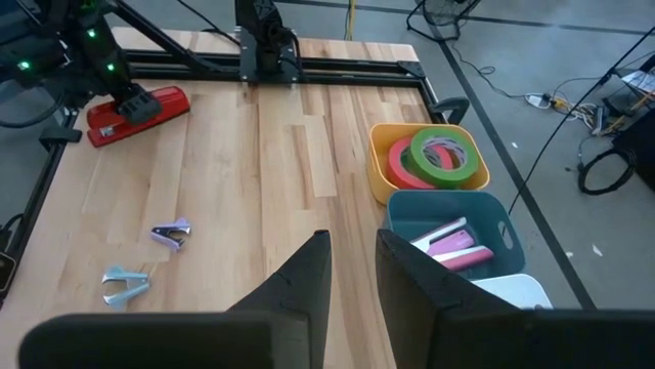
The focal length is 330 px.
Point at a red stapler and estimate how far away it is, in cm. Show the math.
Location: (158, 106)
Endpoints: (131, 99), (141, 130)
Apparent size = √((141 − 131)² + (130 − 99)²) = 33 px
Actual size ≈ 5.7 cm
Depth = focal length × actual size / apparent size = 330 × 5.7 / 33 = 57.0 cm
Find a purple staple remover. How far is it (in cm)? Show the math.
Location: (160, 234)
Endpoints: (164, 243), (177, 219)
Apparent size = √((177 − 164)² + (243 − 219)²) = 27 px
Actual size ≈ 4.3 cm
Depth = focal length × actual size / apparent size = 330 × 4.3 / 27 = 52.6 cm
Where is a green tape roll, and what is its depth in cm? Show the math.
Location: (440, 136)
Endpoints: (411, 143), (475, 172)
Apparent size = √((475 − 411)² + (172 − 143)²) = 70 px
Actual size ≈ 11.8 cm
Depth = focal length × actual size / apparent size = 330 × 11.8 / 70 = 55.6 cm
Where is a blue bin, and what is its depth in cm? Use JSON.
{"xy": [422, 209], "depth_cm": 56.7}
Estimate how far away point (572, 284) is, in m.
1.54
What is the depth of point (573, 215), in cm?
178.7
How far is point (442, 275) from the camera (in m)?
0.07
